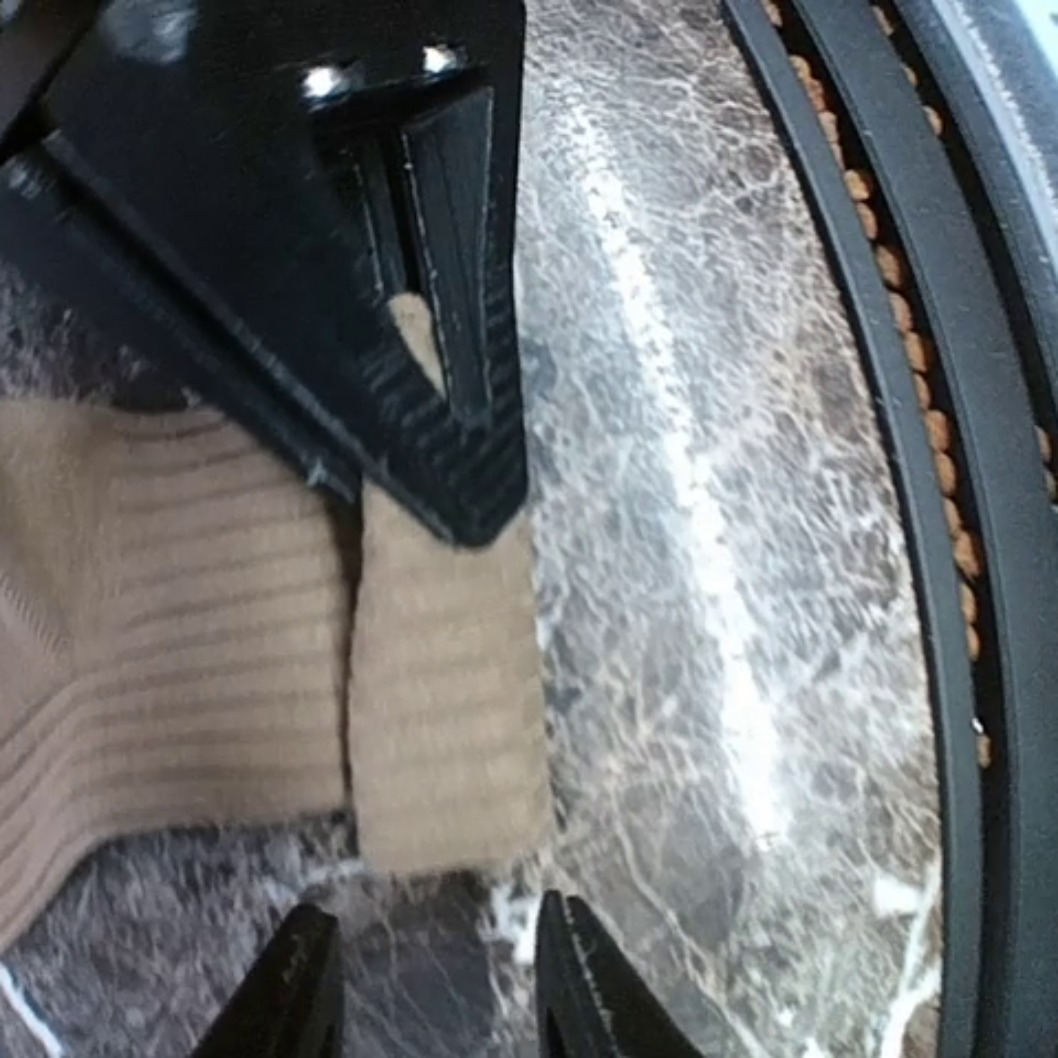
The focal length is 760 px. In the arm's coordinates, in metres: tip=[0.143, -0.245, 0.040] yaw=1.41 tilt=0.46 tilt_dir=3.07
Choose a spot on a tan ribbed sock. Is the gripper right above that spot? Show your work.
Tan ribbed sock: pixel (100, 651)
Spot straight below the gripper: (443, 897)
Error right in the picture ≈ -0.062 m
Error up in the picture ≈ 0.034 m
Picture right, in the arm's axes = (cos(yaw), sin(yaw)) = (cos(1.41), sin(1.41)) = (0.160, 0.987)
Picture up, in the arm's axes = (-sin(yaw), cos(yaw)) = (-0.987, 0.160)
Move = error right × picture right + error up × picture up = -0.062 × (0.160, 0.987) + 0.034 × (-0.987, 0.160) = (-0.043, -0.056) m
Target = tip + move = (0.143, -0.245) + (-0.043, -0.056) = (0.100, -0.301) m
Length of the move = √((-0.043)² + (-0.056)²) = 0.071 m
Lined up (within 0.02 m)? 0.071 ≥ 0.02, so no
